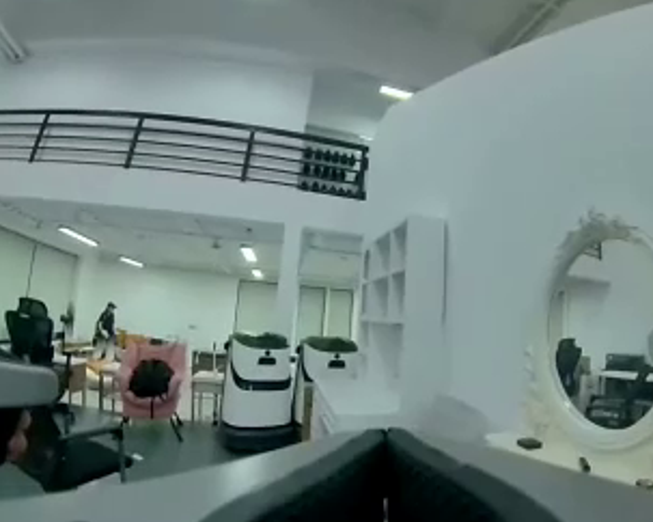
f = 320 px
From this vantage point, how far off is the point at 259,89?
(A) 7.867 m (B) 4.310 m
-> B
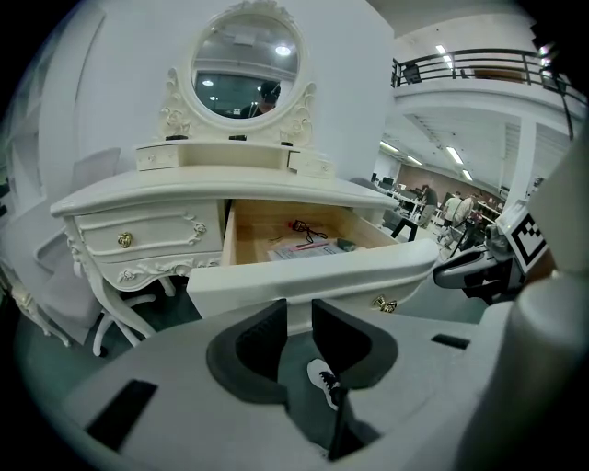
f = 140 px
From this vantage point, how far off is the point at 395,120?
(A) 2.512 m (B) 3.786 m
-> A
